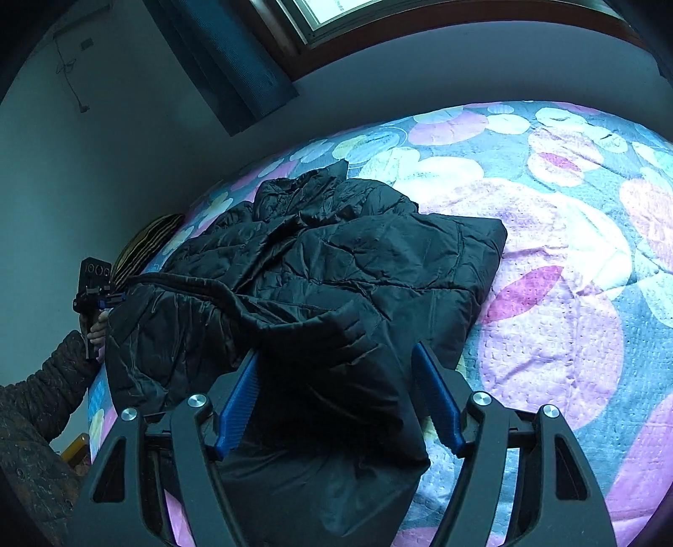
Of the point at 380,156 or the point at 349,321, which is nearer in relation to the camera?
the point at 349,321

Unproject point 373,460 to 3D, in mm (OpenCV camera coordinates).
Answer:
(17, 93, 113)

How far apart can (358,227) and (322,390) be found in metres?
0.149

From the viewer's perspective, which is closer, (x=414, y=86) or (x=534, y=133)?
(x=534, y=133)

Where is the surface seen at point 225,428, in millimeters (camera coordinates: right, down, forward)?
(-35, 43, 63)

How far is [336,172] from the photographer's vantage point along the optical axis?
34.5 centimetres

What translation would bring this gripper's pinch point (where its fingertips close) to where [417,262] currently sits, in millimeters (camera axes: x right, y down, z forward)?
(50, -51, 40)

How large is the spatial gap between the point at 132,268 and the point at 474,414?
103.8 cm

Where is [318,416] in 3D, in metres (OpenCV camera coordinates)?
(-0.012, 0.072, 0.127)

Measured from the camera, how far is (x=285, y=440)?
0.133 metres

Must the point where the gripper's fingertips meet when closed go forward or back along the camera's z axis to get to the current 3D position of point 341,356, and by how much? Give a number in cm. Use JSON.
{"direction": "back", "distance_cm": 2.7}

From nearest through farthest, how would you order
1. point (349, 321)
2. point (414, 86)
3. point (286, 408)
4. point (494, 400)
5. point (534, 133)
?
point (494, 400) → point (349, 321) → point (286, 408) → point (534, 133) → point (414, 86)

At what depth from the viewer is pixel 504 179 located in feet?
0.709

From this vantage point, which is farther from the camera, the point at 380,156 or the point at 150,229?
the point at 150,229

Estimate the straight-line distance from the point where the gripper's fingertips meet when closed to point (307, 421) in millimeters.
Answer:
46

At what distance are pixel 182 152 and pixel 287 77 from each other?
2.567ft

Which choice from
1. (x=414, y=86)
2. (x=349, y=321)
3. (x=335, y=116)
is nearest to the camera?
(x=349, y=321)

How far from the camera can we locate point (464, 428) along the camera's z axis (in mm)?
62

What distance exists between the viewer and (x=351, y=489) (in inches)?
4.07

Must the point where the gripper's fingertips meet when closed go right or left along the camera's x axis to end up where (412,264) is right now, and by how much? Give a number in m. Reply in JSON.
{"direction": "right", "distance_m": 0.047}

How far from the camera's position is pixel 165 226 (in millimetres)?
791

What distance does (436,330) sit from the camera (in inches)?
5.00

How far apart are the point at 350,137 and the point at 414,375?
1.800 feet

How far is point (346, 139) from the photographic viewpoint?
1.700 feet

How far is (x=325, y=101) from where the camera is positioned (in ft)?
2.078

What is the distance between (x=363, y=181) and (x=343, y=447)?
27.8 cm

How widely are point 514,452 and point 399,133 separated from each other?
0.493 meters
